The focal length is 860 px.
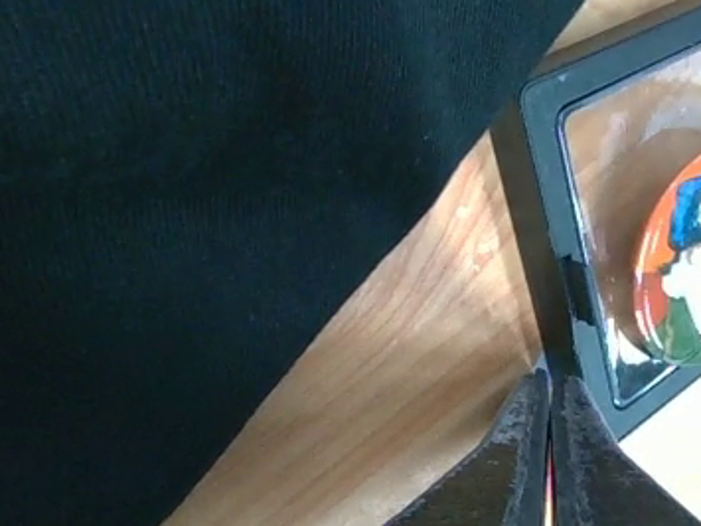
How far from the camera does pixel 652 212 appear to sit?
5.25 inches

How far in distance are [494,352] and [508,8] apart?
0.209 feet

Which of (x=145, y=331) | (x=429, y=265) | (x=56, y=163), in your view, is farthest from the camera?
(x=429, y=265)

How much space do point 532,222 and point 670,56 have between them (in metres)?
0.037

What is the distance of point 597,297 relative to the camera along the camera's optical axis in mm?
137

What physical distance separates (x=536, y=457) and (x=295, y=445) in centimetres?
4.0

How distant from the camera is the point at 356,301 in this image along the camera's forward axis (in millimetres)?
127

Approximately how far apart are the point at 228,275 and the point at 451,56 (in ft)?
0.111

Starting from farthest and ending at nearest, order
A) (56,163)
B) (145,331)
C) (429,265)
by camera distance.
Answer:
(429,265)
(145,331)
(56,163)

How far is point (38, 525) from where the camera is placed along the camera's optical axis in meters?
0.092

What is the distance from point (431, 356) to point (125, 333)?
0.056 meters

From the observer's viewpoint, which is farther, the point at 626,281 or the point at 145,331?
the point at 626,281

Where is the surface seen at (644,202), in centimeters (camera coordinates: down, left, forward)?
(-1.0, -4.8, 13.5)

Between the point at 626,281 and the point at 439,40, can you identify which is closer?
the point at 439,40

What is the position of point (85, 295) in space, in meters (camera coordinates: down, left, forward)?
(0.003, 0.024, 0.088)

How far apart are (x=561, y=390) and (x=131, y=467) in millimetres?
63

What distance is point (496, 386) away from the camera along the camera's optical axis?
0.144 metres

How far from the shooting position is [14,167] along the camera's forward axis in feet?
0.234

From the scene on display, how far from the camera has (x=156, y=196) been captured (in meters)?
0.087

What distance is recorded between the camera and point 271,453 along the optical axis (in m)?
0.126

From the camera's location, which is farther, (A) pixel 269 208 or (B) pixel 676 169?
(B) pixel 676 169

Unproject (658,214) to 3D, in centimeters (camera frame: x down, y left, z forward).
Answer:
(-0.8, -5.0, 13.3)

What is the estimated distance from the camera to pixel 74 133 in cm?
7.1
